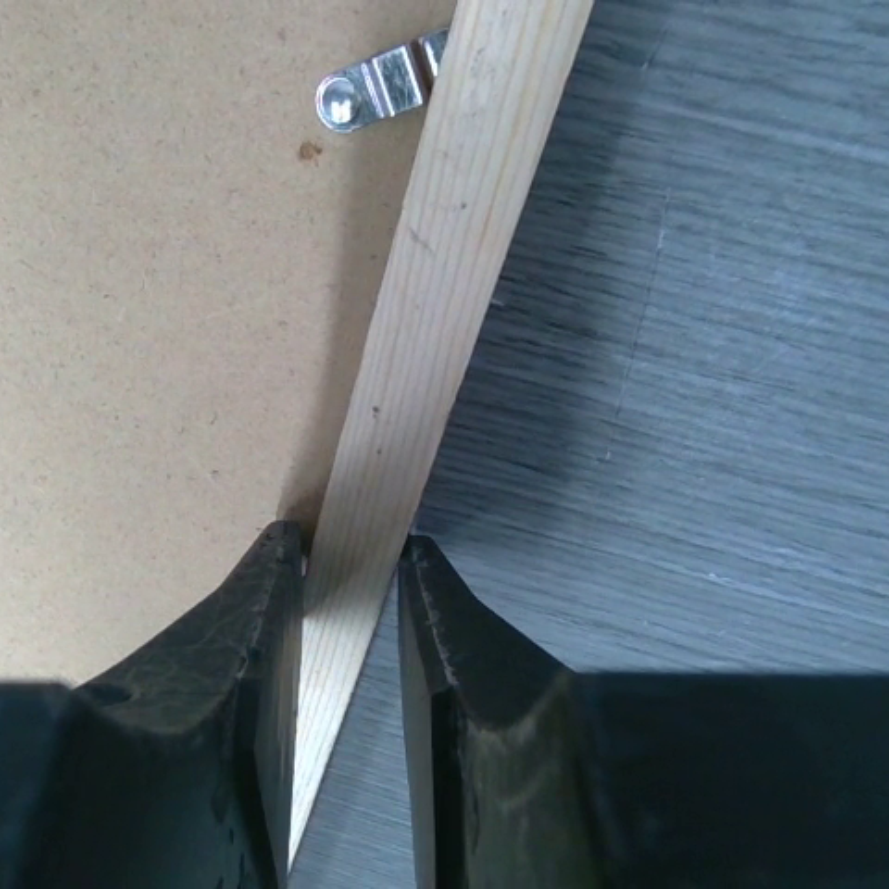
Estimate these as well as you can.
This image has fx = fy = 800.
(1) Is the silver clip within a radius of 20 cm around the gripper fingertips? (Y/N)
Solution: Y
